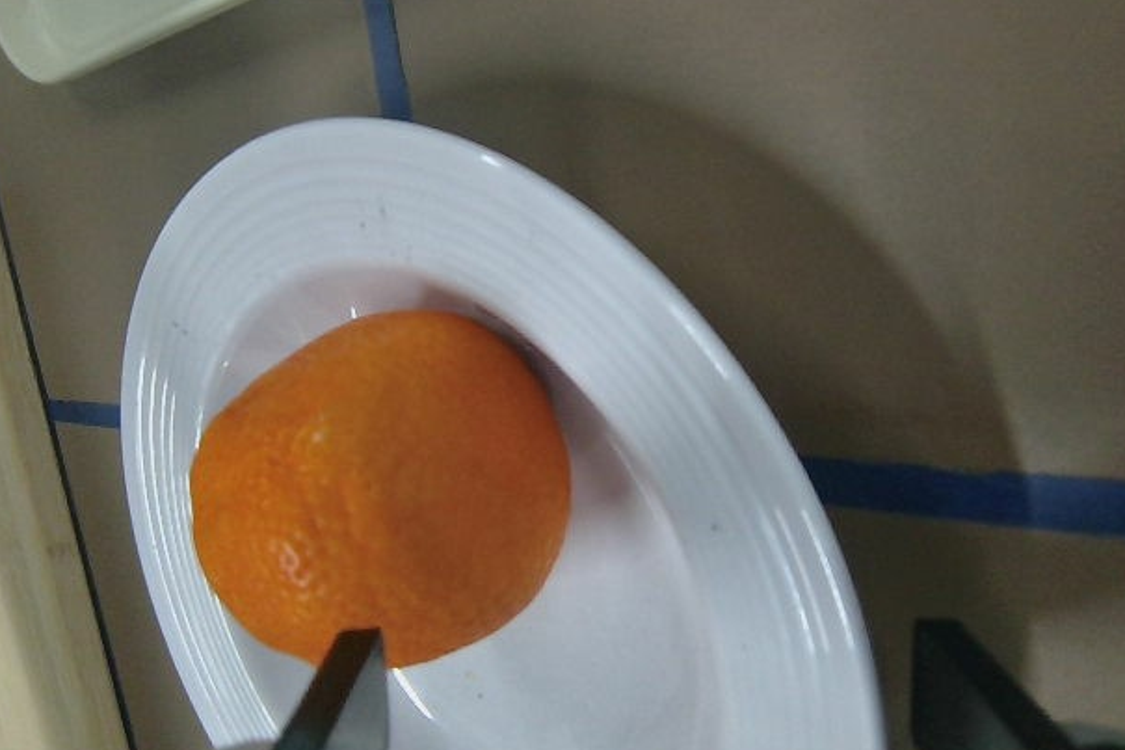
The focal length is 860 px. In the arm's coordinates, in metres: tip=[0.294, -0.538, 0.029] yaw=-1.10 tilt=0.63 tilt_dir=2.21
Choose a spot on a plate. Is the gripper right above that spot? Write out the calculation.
Plate: pixel (677, 602)
Going straight down, the gripper lands at: (685, 613)
Error right in the image ~ -0.005 m
Error up in the image ~ -0.002 m
Image right, in the arm's axes = (cos(yaw), sin(yaw)) = (cos(-1.10), sin(-1.10)) = (0.454, -0.891)
Image up, in the arm's axes = (-sin(yaw), cos(yaw)) = (0.891, 0.454)
Move = error right * image right + error up * image up = -0.005 * (0.454, -0.891) + (-0.002) * (0.891, 0.454) = (-0.004, 0.004) m
Target = tip + move = (0.294, -0.538) + (-0.004, 0.004) = (0.290, -0.534) m
Distance to move = sqrt((-0.004)**2 + 0.004**2) = 0.006 m
Lined up (within 0.02 m)? 0.006 < 0.02, so yes
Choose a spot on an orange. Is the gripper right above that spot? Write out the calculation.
Orange: pixel (380, 484)
Going straight down, the gripper lands at: (685, 613)
Error right in the image ~ -0.036 m
Error up in the image ~ 0.034 m
Image right, in the arm's axes = (cos(yaw), sin(yaw)) = (cos(-1.10), sin(-1.10)) = (0.454, -0.891)
Image up, in the arm's axes = (-sin(yaw), cos(yaw)) = (0.891, 0.454)
Move = error right * image right + error up * image up = -0.036 * (0.454, -0.891) + 0.034 * (0.891, 0.454) = (0.014, 0.048) m
Target = tip + move = (0.294, -0.538) + (0.014, 0.048) = (0.308, -0.490) m
Distance to move = sqrt(0.014**2 + 0.048**2) = 0.050 m
Lined up (within 0.02 m)? 0.050 >= 0.02, so no
